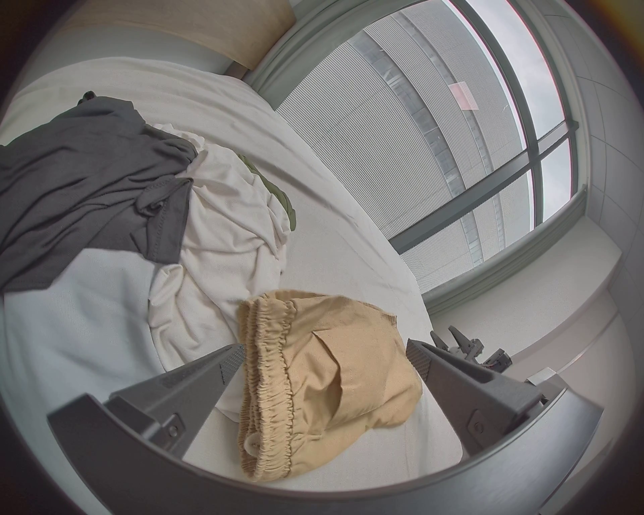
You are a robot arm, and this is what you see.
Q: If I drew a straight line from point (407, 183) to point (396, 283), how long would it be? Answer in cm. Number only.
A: 81.6
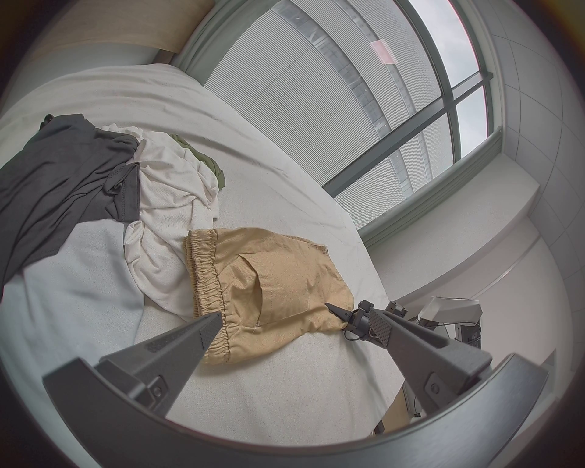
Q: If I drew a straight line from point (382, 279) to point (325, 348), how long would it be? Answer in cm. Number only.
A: 190.0
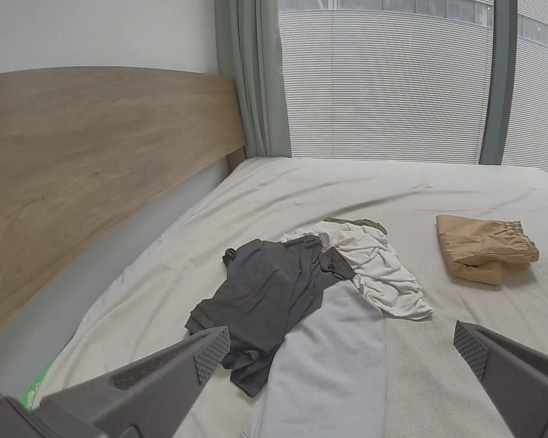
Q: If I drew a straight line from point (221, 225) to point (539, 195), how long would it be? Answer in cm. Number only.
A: 132.5
